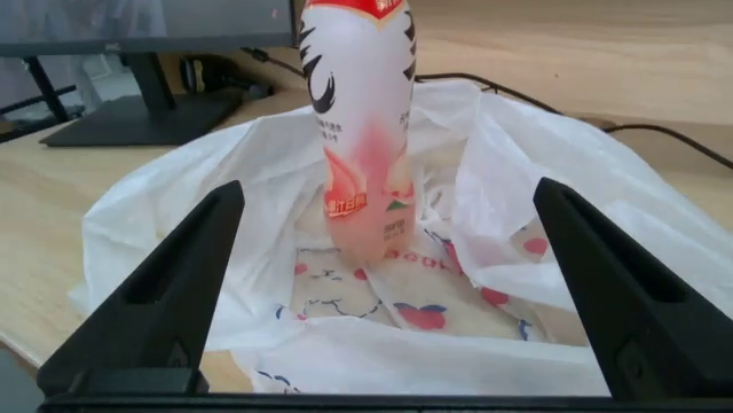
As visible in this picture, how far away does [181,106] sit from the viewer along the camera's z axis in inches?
22.61

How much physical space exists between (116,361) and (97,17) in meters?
0.572

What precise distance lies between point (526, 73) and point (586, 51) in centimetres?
6.9

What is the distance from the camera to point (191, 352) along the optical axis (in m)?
0.083

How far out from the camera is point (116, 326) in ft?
0.224

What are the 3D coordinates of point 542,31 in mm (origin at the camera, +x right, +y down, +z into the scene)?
(211, -206, 442)

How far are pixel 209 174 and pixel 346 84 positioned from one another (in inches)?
4.76

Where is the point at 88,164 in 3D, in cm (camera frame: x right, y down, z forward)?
(-33.9, -4.9, 45.4)

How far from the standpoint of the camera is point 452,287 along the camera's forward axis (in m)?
0.246

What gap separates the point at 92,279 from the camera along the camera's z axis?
18.7 cm

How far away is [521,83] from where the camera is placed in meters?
0.484

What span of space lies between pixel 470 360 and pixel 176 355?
0.406 ft

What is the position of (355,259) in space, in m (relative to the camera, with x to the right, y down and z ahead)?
(-0.007, 0.039, 0.269)

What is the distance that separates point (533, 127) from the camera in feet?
0.914

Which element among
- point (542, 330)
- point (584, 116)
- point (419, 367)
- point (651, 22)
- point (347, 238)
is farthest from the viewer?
point (584, 116)

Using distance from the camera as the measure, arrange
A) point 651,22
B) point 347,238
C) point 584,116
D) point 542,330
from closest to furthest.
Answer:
1. point 542,330
2. point 347,238
3. point 651,22
4. point 584,116

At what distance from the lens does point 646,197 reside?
0.223 m

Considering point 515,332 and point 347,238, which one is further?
point 347,238

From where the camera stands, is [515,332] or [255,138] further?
[255,138]

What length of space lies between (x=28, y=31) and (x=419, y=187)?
0.555 m

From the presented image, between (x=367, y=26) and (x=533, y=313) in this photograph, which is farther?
(x=533, y=313)

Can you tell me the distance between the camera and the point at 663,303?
7.4 cm

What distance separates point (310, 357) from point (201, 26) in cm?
45.0
